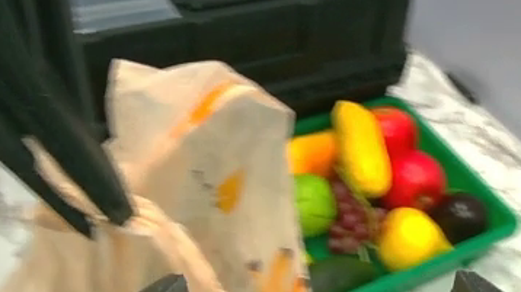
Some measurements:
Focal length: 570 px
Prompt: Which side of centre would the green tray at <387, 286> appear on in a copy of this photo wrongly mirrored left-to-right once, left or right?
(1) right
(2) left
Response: 2

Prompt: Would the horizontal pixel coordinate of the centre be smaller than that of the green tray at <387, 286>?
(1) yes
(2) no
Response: 1

